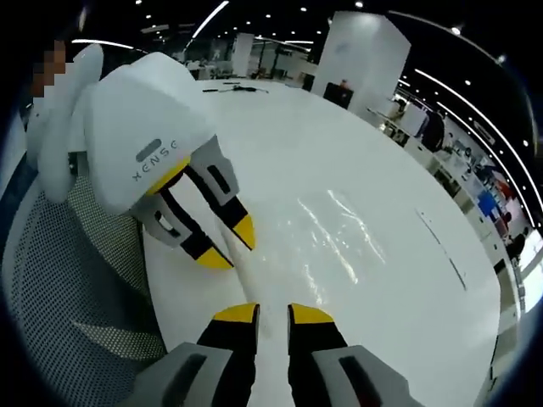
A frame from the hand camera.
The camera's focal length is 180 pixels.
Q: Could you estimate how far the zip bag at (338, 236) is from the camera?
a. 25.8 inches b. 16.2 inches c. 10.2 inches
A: c
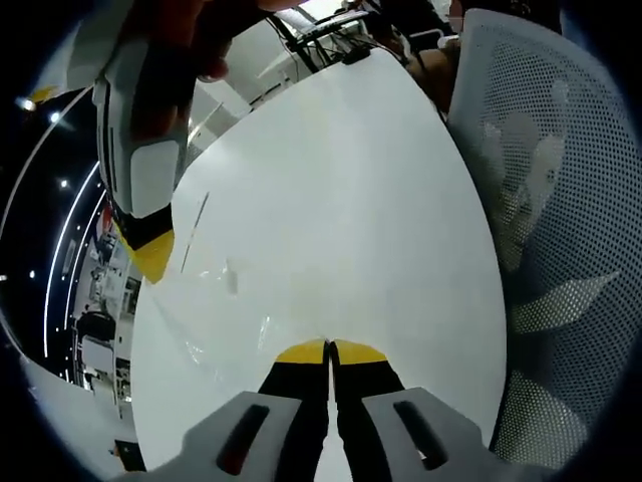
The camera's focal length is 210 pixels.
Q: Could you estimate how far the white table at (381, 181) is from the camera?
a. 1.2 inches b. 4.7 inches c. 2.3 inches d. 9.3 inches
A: d
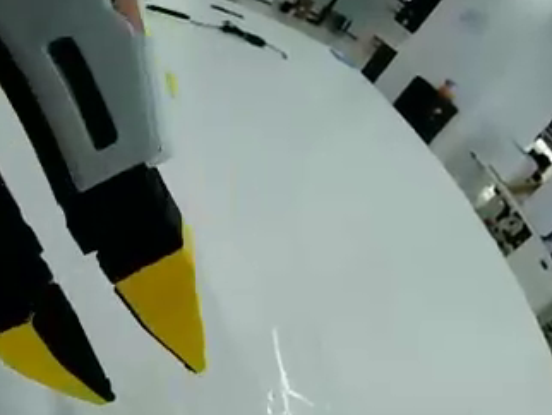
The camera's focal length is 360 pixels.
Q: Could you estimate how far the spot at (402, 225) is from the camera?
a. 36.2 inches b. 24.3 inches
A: b
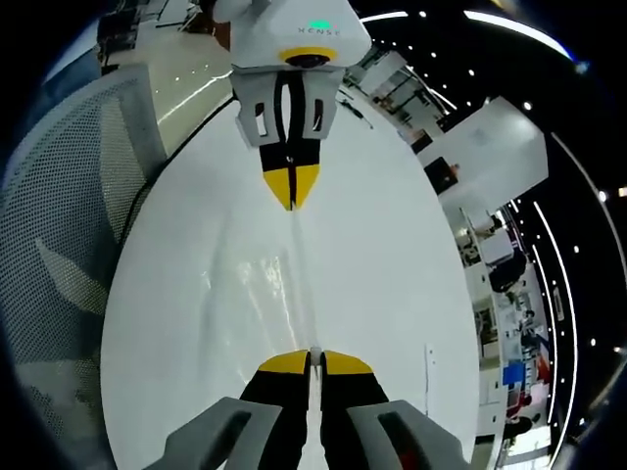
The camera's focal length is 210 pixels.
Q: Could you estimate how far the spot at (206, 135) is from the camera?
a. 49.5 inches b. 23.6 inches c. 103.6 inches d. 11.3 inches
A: d
